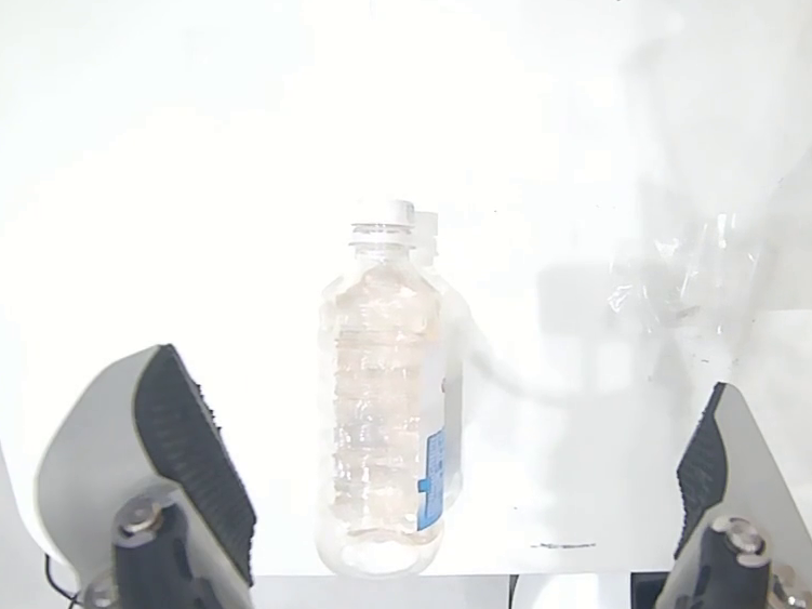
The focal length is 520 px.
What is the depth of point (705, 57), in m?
0.245
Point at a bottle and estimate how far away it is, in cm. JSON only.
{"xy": [378, 316], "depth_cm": 23.5}
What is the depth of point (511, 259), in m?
0.273
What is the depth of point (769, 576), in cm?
8.0
